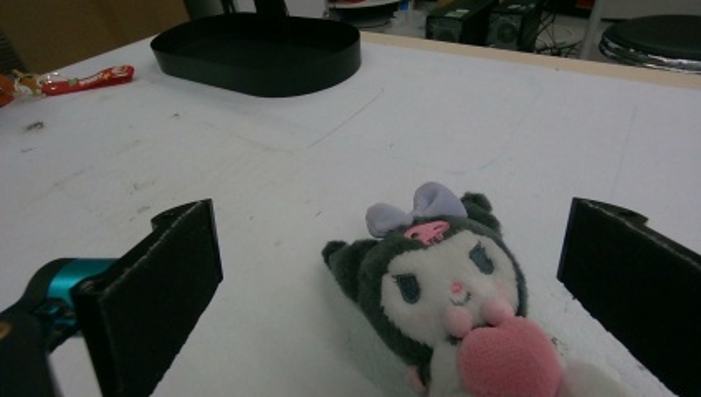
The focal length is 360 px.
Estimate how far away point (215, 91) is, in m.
0.394
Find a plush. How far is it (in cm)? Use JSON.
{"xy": [432, 278], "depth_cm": 12.6}
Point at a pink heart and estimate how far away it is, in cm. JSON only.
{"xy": [510, 368], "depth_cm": 9.8}
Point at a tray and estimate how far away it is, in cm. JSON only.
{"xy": [253, 53], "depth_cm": 47.1}
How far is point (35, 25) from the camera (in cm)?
144.0
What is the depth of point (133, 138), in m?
0.333
